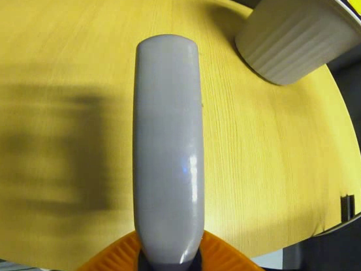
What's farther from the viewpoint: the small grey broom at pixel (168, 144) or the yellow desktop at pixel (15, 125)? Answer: The yellow desktop
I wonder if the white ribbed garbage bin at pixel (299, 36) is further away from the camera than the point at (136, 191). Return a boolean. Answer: True
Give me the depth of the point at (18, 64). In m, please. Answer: Approximately 0.218 metres
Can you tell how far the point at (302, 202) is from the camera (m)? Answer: Approximately 0.309 metres
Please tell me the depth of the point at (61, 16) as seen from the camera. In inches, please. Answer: Approximately 10.9 inches
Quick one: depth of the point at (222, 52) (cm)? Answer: Approximately 38.1 centimetres
